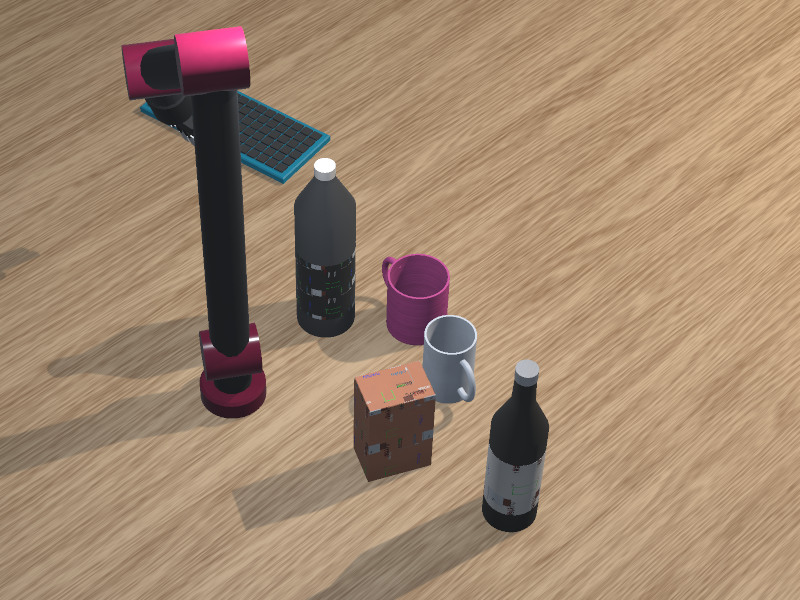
### How far is the bottle at (325, 253) away from the box at (393, 420)?
1. 13 cm 2. 28 cm
2

### Please tell me the depth of the mug at (410, 284) as seen from the camera.
1. 260 cm 2. 553 cm
1

### Measure how far the spot at (268, 136) and the mug at (410, 284) are from each other.
1. 42 cm 2. 77 cm
1

### Find the distance between the box at (393, 420) and the camera.
1. 232 cm 2. 432 cm
1

### how far away is the spot at (211, 560) from the camera in this shot
1. 2018 cm 2. 230 cm 3. 979 cm 4. 475 cm
2

